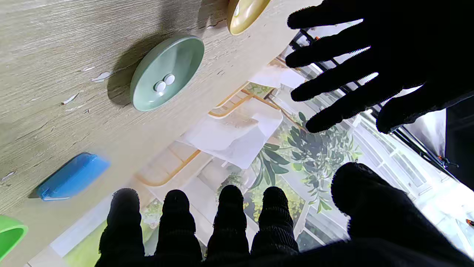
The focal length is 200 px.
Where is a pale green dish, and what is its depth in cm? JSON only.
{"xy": [173, 58], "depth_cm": 22.2}
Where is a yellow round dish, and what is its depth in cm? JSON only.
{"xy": [246, 17], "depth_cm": 26.6}
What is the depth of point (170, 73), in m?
0.24
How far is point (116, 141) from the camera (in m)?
0.28
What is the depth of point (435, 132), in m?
1.31
